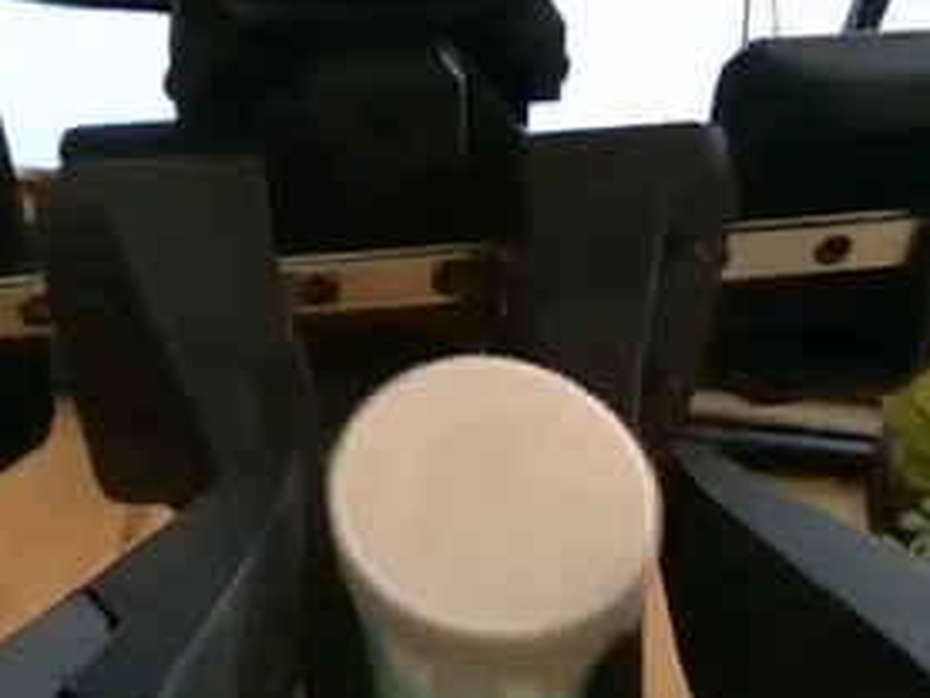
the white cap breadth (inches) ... 1.0
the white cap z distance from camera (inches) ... 3.4
